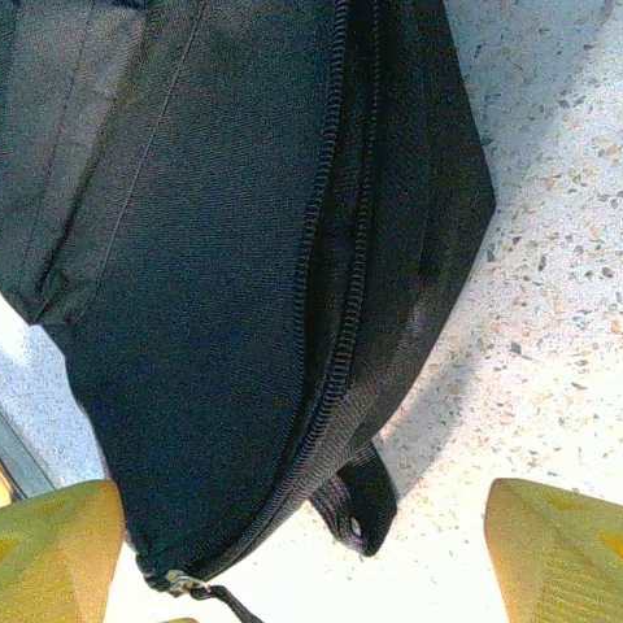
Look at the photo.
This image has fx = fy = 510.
Operator: Of the two sideways gaps around the book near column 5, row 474, is the gap to the left border the larger one?
Robot: no
Operator: If the image were rotated by four quarter turns, would the book sit on the left or right?
Robot: left
